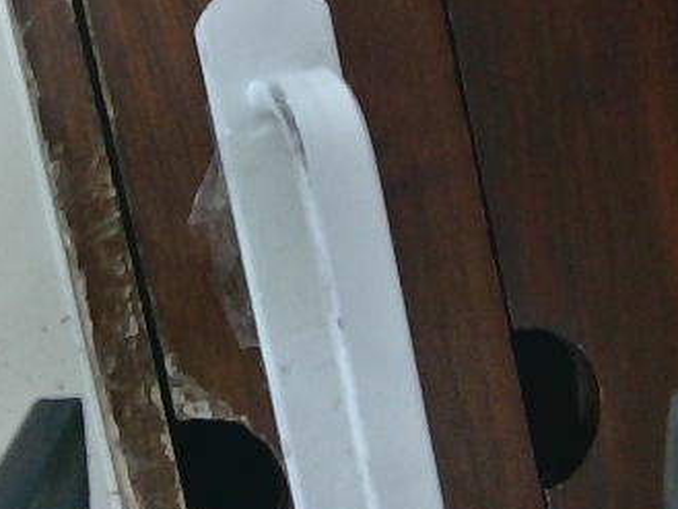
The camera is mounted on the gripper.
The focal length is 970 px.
Please compute the straight-line distance between the surface at (266,349) and the surface at (407,429). Use cm.
3.6

Looking at this photo, what's the depth of the surface at (637,301)? Use cm.
23.5

Taking depth into account, what's the distance between the surface at (423,213) and the surface at (407,75)? Use cm.
3.1

